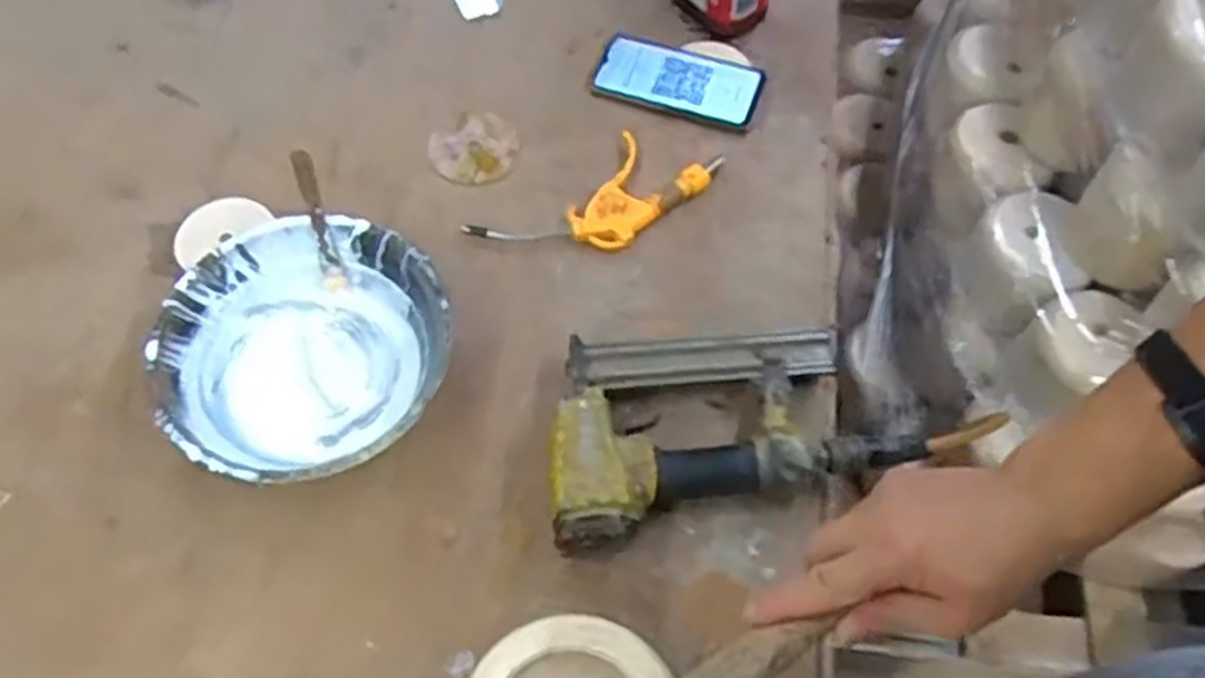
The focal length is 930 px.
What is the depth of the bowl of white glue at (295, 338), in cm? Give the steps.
Edge pixels: (143, 349), (449, 348)
Actual span ~ 24.0 cm
Apparent span = sqrt((449 - 143)**2 + (349 - 348)**2) = 306 px
Distance = focal length * actual span / apparent span = 930 * 24.0 / 306 = 72.9 cm
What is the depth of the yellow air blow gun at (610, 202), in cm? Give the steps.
Edge pixels: (461, 231), (723, 156)
Actual span ~ 24.1 cm
Apparent span = sqrt((723 - 461)**2 + (231 - 156)**2) = 273 px
Distance = focal length * actual span / apparent span = 930 * 24.1 / 273 = 82.1 cm
